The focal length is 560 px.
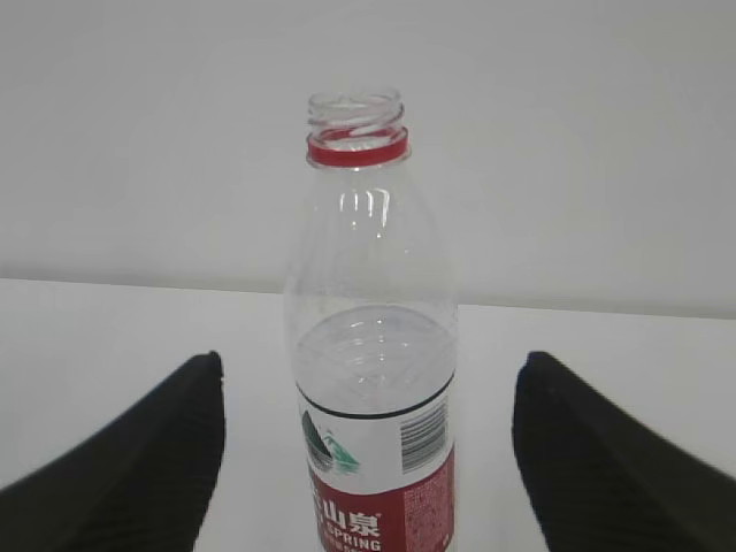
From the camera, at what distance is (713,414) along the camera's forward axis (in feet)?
1.105

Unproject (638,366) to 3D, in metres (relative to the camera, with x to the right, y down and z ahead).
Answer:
(0.179, 0.074, 0.379)

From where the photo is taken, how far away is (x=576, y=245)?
16.96 inches

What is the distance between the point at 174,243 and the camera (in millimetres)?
496

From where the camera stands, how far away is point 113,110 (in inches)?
17.32

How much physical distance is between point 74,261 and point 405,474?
43.6cm

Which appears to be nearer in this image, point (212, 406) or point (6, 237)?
point (212, 406)

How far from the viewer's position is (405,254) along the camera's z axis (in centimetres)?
45.7

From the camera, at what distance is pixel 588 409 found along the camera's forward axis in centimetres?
8.8

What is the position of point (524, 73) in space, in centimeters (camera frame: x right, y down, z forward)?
(10.2, -12.0, 37.4)

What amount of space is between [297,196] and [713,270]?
319mm

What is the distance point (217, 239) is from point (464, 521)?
0.305 m

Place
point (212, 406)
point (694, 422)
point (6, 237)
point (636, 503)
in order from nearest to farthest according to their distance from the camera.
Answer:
point (636, 503) < point (212, 406) < point (694, 422) < point (6, 237)

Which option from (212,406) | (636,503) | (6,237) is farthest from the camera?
(6,237)

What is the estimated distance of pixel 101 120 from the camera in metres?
0.446

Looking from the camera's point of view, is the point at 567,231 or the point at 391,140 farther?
the point at 567,231

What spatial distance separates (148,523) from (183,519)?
13mm

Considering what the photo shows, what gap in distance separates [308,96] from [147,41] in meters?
0.121

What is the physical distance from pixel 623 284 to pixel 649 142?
11.5 cm

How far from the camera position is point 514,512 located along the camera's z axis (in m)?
0.288

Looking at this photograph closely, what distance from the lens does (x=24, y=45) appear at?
425 millimetres

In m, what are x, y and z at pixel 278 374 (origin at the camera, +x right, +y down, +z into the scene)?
(-0.064, 0.083, 0.393)

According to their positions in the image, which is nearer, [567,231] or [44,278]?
[567,231]
